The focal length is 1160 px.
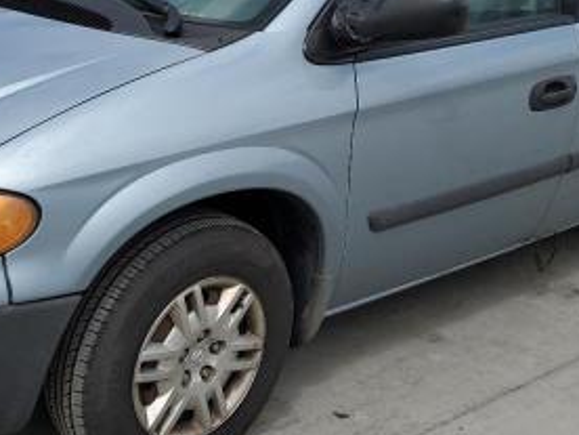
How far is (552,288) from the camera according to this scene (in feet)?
15.0

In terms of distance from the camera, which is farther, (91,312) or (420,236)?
(420,236)

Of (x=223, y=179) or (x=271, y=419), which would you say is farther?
(x=271, y=419)

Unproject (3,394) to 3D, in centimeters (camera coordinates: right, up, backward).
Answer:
(-64, -39, -256)

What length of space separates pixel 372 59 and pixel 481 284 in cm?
162

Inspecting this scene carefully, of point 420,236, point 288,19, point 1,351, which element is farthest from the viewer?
point 420,236

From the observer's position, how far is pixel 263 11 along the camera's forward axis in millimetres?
2976

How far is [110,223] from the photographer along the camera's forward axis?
2555mm

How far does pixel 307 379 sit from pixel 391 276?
43 centimetres

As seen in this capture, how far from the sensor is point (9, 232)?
2.43 meters

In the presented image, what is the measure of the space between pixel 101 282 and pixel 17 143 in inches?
15.1

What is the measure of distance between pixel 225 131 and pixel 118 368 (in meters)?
0.61

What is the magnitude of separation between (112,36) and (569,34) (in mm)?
1679

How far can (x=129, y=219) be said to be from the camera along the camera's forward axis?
2.58 metres

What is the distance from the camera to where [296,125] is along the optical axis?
9.65 feet

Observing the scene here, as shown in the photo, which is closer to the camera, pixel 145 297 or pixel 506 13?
pixel 145 297

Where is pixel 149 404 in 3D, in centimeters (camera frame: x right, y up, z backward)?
(-34, -45, -283)

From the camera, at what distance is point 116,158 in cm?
256

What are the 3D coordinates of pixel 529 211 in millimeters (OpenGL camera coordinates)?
(798, 24, -3936)

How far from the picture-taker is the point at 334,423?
11.2 feet

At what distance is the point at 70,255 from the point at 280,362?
83 centimetres

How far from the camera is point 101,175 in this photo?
2538 mm

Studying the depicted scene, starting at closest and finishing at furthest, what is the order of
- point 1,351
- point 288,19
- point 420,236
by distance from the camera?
point 1,351 < point 288,19 < point 420,236
